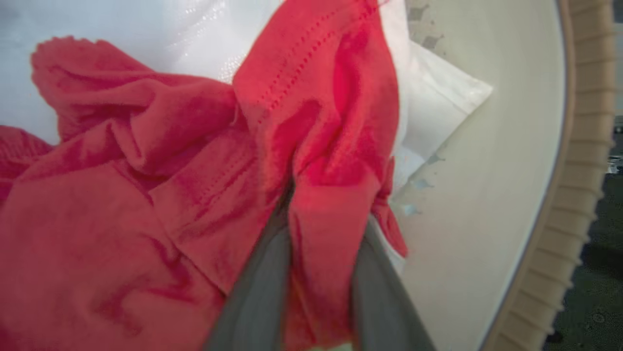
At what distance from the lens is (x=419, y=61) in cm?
9.5

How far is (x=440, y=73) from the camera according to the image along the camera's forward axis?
0.093 m

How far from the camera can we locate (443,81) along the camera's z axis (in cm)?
9.3

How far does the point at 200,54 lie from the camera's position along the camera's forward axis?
10.7 centimetres

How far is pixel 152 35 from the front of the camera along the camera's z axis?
0.105m

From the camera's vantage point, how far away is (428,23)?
0.309 ft
